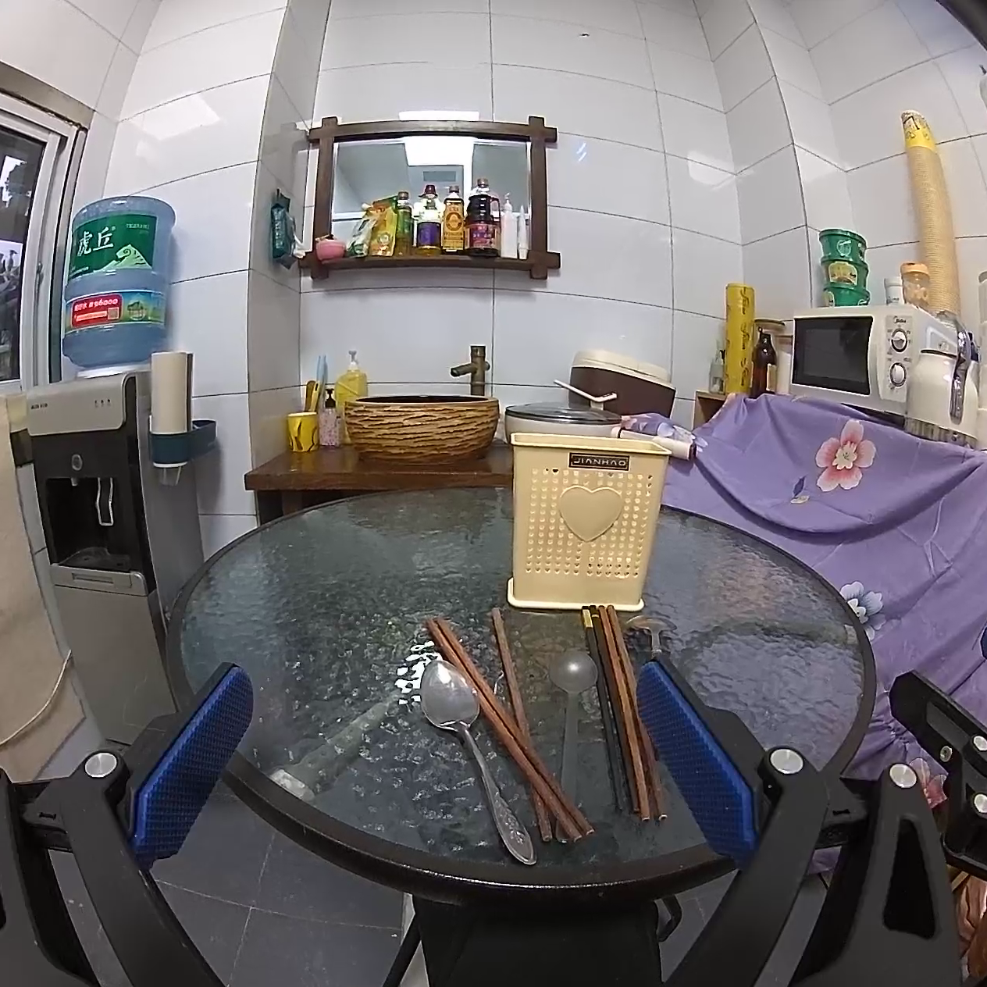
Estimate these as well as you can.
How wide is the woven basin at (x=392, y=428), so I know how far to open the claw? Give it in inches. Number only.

6

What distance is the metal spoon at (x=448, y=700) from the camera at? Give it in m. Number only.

0.30

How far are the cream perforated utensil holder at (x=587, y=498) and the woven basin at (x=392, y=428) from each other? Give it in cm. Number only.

70

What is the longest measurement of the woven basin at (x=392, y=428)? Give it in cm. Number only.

35

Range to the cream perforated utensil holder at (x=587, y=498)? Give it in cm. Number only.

40

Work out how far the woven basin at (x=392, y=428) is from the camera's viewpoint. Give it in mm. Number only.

1034

